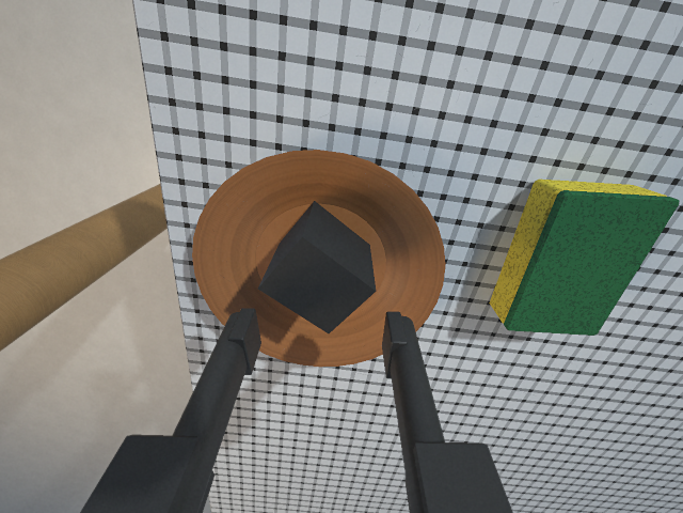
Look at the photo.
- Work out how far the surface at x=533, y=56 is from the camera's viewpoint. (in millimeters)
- 157 mm
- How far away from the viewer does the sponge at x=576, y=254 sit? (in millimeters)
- 177 mm
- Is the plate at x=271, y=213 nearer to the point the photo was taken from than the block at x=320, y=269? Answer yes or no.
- no
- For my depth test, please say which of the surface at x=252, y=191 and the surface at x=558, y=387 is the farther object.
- the surface at x=558, y=387
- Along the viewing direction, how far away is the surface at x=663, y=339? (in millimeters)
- 248 mm
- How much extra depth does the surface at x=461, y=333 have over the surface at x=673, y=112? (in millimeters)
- 83 mm
